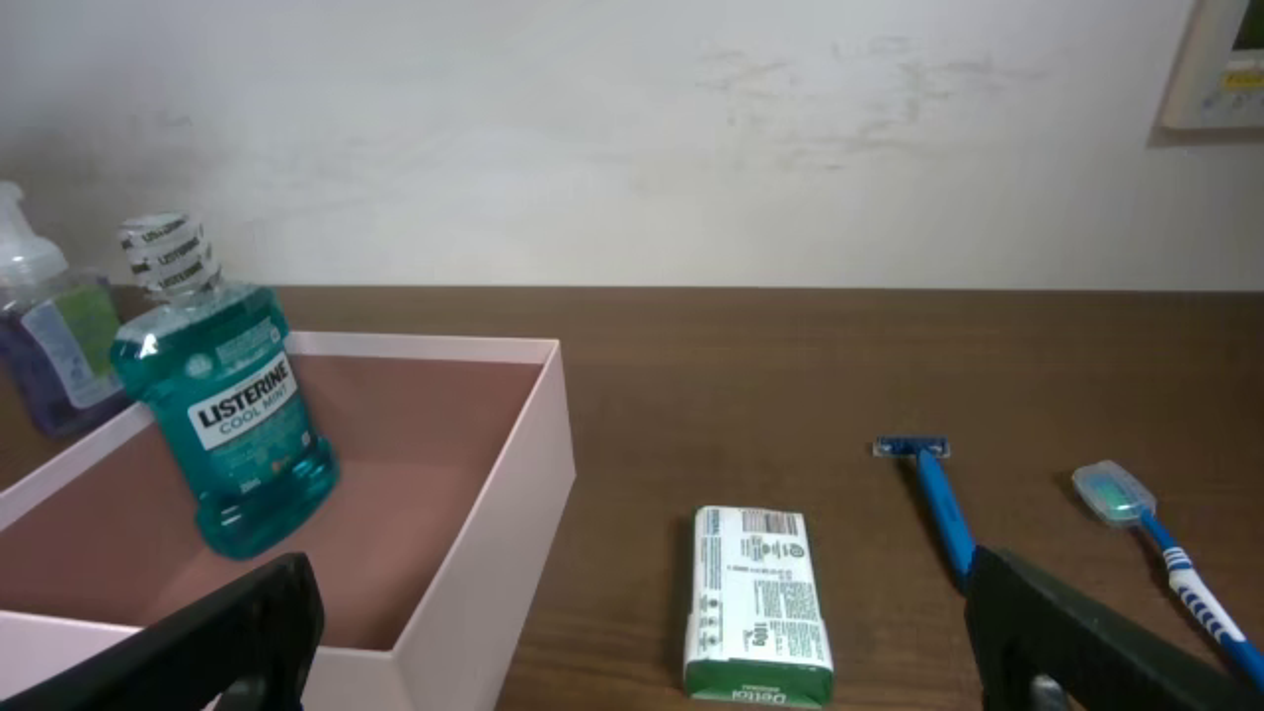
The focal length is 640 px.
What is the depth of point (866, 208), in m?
0.572
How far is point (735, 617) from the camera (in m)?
0.258
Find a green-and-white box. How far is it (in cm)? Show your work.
Location: (757, 642)
Edges: (694, 601), (819, 611)
Span in the image = √((819 − 694)² + (611 − 601)²) = 125 px
True span ≈ 5.0 cm
Distance = focal length × true span ÷ span in the image = 640 × 5.0 ÷ 125 = 25.6 cm
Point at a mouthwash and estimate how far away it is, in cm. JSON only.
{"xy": [200, 358], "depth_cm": 28.4}
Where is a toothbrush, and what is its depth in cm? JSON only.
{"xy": [1116, 496], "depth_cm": 32.8}
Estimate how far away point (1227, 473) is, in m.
0.360
